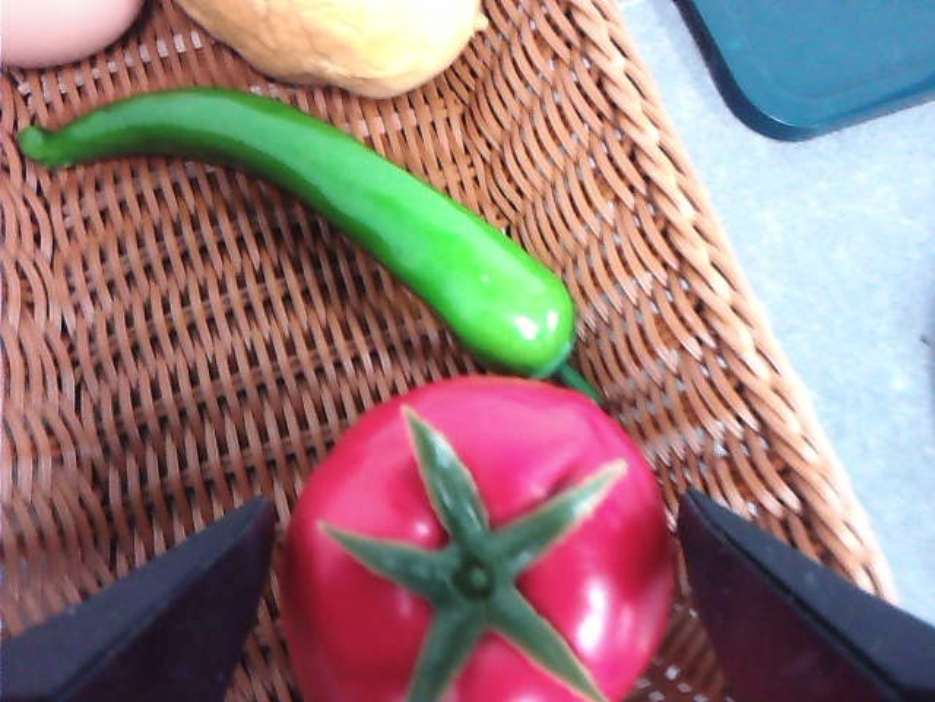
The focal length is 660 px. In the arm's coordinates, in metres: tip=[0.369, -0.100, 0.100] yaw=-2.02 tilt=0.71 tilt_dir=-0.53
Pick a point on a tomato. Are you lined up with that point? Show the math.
Tomato: at (476, 547)
Spot straight below the gripper: (483, 511)
Offset right in the picture: about -0.002 m
Offset up in the picture: about -0.007 m
Picture right, in the arm's axes = (cos(yaw), sin(yaw)) = (cos(-2.02), sin(-2.02)) = (-0.434, -0.901)
Picture up, in the arm's axes = (-sin(yaw), cos(yaw)) = (0.901, -0.434)
Move = offset right * picture right + offset up * picture up = -0.002 * (-0.434, -0.901) + (-0.007) * (0.901, -0.434) = (-0.005, 0.005) m
New position = tip + move = (0.369, -0.100) + (-0.005, 0.005) = (0.364, -0.095) m
Length of the move = sqrt((-0.005)^2 + 0.005^2) = 0.007 m
Lined up (within 0.02 m)? 0.007 < 0.02, so yes
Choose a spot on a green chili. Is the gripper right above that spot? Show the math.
Green chili: at (335, 204)
Spot straight below the gripper: (483, 511)
Offset right in the picture: about -0.037 m
Offset up in the picture: about 0.083 m
Picture right, in the arm's axes = (cos(yaw), sin(yaw)) = (cos(-2.02), sin(-2.02)) = (-0.434, -0.901)
Picture up, in the arm's axes = (-sin(yaw), cos(yaw)) = (0.901, -0.434)
Move = offset right * picture right + offset up * picture up = -0.037 * (-0.434, -0.901) + 0.083 * (0.901, -0.434) = (0.091, -0.003) m
New position = tip + move = (0.369, -0.100) + (0.091, -0.003) = (0.460, -0.103) m
Length of the move = sqrt(0.091^2 + (-0.003)^2) = 0.091 m
Lined up (within 0.02 m)? 0.091 >= 0.02, so no
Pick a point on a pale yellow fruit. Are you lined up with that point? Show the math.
Pale yellow fruit: at (335, 37)
Spot straight below the gripper: (483, 511)
Offset right in the picture: about -0.038 m
Offset up in the picture: about 0.122 m
Picture right, in the arm's axes = (cos(yaw), sin(yaw)) = (cos(-2.02), sin(-2.02)) = (-0.434, -0.901)
Picture up, in the arm's axes = (-sin(yaw), cos(yaw)) = (0.901, -0.434)
Move = offset right * picture right + offset up * picture up = -0.038 * (-0.434, -0.901) + 0.122 * (0.901, -0.434) = (0.126, -0.019) m
New position = tip + move = (0.369, -0.100) + (0.126, -0.019) = (0.495, -0.119) m
Length of the move = sqrt(0.126^2 + (-0.019)^2) = 0.127 m
Lined up (within 0.02 m)? 0.127 >= 0.02, so no
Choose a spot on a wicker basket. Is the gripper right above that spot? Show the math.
Wicker basket: at (177, 366)
Spot straight below the gripper: (483, 511)
Offset right in the picture: about -0.082 m
Offset up in the picture: about 0.046 m
Picture right, in the arm's axes = (cos(yaw), sin(yaw)) = (cos(-2.02), sin(-2.02)) = (-0.434, -0.901)
Picture up, in the arm's axes = (-sin(yaw), cos(yaw)) = (0.901, -0.434)
Move = offset right * picture right + offset up * picture up = -0.082 * (-0.434, -0.901) + 0.046 * (0.901, -0.434) = (0.077, 0.054) m
New position = tip + move = (0.369, -0.100) + (0.077, 0.054) = (0.446, -0.046) m
Length of the move = sqrt(0.077^2 + 0.054^2) = 0.094 m
Lined up (within 0.02 m)? 0.094 >= 0.02, so no
